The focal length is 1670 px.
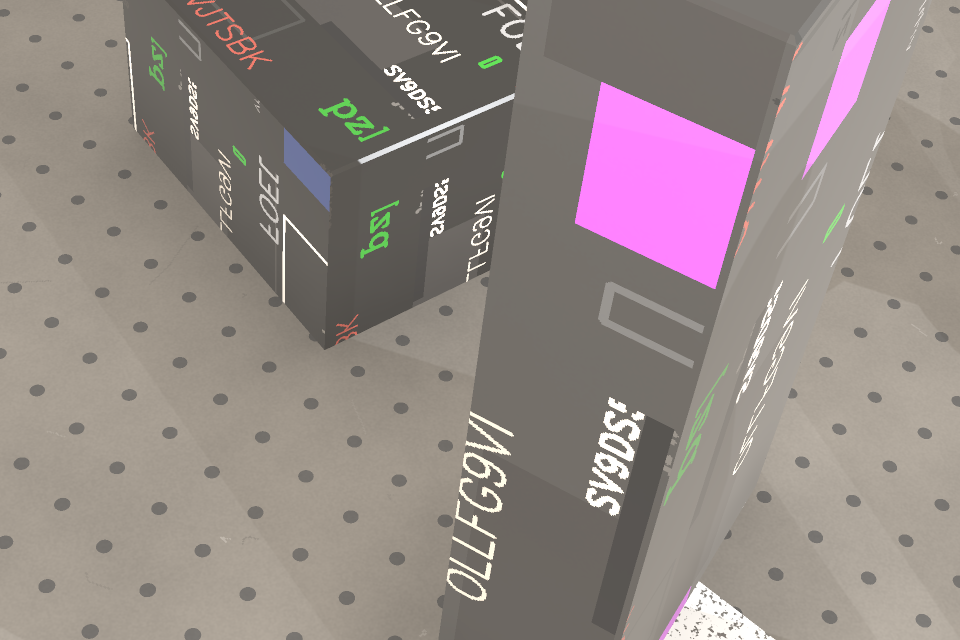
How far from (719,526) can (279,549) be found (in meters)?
0.098

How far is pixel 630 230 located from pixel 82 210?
0.793ft

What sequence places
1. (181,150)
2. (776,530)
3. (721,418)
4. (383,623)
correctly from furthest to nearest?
(181,150) → (776,530) → (383,623) → (721,418)

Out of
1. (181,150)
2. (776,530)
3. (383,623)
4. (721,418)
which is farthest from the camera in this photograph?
(181,150)

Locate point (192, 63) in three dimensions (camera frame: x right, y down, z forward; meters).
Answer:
(-0.071, -0.063, 0.409)

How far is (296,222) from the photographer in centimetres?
39.7

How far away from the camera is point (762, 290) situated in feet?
0.871

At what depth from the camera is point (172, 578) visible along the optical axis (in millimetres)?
368

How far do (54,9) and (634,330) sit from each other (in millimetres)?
303

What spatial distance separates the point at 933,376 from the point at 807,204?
6.97 inches

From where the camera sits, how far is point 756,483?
397 mm

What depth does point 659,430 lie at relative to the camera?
260 millimetres

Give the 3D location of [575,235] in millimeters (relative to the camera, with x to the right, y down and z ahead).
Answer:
(14, -12, 242)

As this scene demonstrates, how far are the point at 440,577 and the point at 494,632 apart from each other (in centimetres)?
5.2

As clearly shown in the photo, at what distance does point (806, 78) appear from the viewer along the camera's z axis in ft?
0.710

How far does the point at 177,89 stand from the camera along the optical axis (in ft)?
1.392

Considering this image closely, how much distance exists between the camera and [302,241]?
39.9cm

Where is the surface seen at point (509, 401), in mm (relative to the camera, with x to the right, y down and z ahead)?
(5, 13, 275)

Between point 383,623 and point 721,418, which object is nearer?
point 721,418

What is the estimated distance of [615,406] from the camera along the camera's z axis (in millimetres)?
262

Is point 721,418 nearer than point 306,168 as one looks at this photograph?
Yes

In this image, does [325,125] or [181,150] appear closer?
[325,125]

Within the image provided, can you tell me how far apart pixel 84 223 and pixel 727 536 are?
18.5 cm
